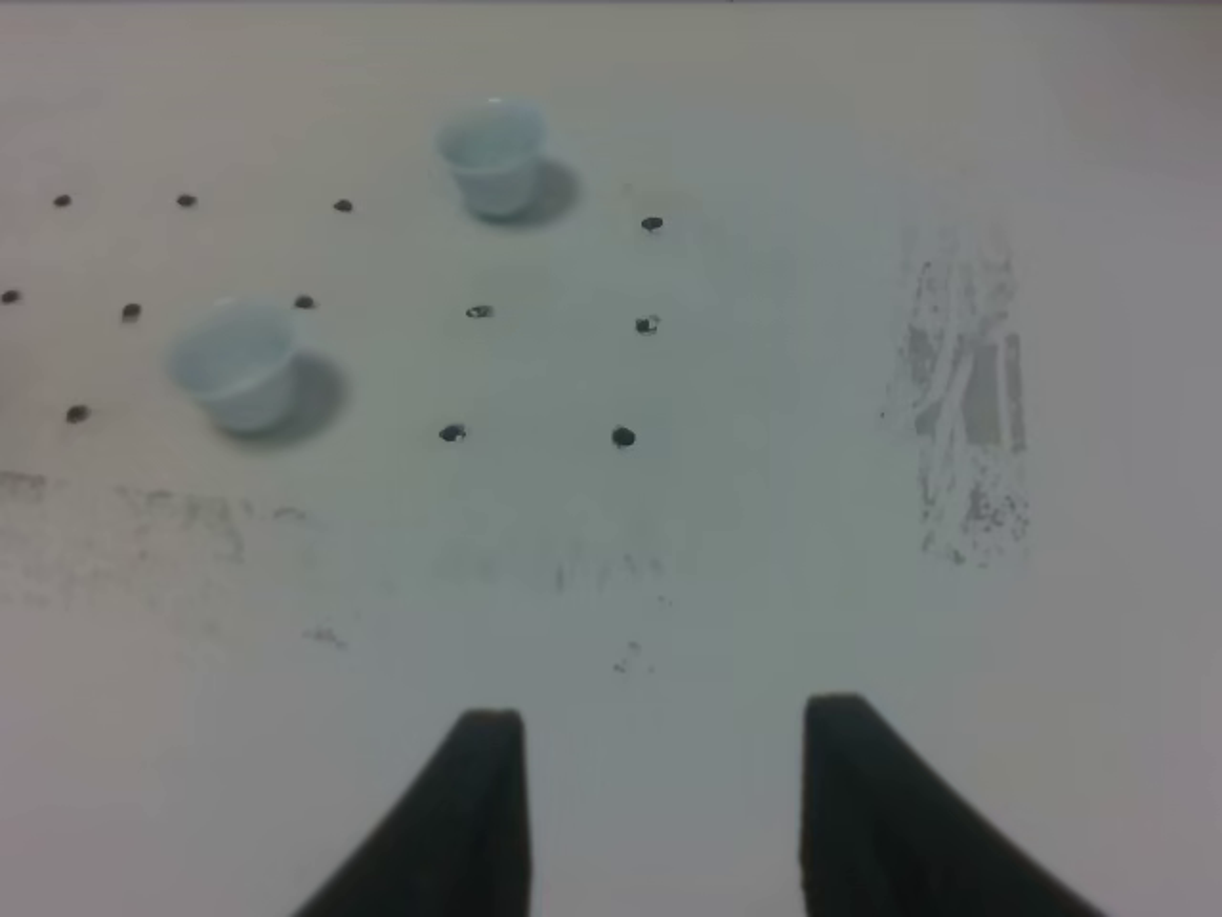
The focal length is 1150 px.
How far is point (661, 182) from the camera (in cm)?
57.9
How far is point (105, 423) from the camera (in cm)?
50.7
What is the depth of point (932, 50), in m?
0.630
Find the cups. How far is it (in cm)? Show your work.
Location: (241, 363)
Edge pixels: (204, 318), (291, 410)
Apparent span = sqrt((291 - 204)^2 + (410 - 318)^2) = 127 px
Physical span ≈ 5.0 cm
Depth = focal length * physical span / apparent span = 1150 * 5.0 / 127 = 45.3 cm
